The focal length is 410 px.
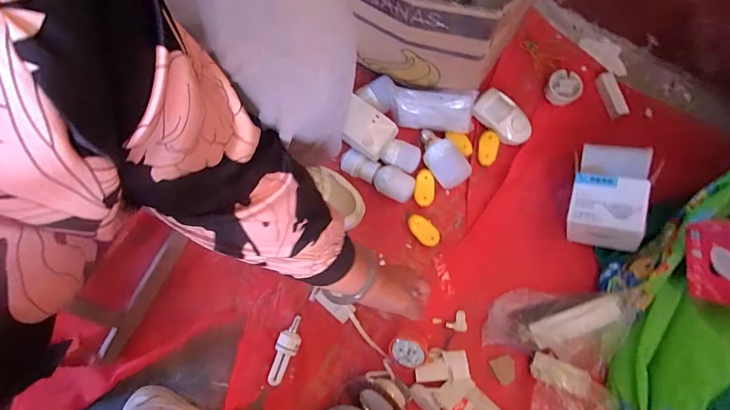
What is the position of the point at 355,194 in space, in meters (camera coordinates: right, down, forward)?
(-0.016, -0.016, 0.666)

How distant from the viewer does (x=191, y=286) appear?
0.674 m

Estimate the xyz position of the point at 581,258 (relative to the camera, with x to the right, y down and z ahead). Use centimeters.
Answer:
(35.9, 8.9, 67.9)

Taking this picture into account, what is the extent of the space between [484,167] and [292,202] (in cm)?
46.3

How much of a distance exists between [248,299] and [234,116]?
0.454 m

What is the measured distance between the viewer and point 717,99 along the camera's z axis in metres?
0.733

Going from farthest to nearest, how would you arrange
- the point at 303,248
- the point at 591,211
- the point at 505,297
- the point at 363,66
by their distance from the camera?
the point at 363,66
the point at 505,297
the point at 591,211
the point at 303,248

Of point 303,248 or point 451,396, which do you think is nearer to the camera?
point 303,248

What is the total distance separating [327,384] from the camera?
2.057 ft

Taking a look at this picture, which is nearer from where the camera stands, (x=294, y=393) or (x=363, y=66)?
(x=294, y=393)

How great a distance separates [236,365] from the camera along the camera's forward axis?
0.613 meters

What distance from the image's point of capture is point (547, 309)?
0.644 metres

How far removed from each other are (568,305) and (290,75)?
571 mm

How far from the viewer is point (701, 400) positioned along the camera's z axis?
0.552 meters

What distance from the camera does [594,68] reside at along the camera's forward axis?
2.477 feet

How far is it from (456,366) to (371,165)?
0.342 m

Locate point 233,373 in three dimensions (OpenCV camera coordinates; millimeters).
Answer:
(-197, 252, 610)

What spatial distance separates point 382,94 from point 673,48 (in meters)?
0.530

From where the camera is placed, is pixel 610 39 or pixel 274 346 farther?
pixel 610 39

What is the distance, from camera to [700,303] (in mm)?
566

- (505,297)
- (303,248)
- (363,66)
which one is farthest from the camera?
(363,66)

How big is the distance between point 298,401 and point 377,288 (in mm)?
281

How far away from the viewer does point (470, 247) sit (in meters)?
0.684
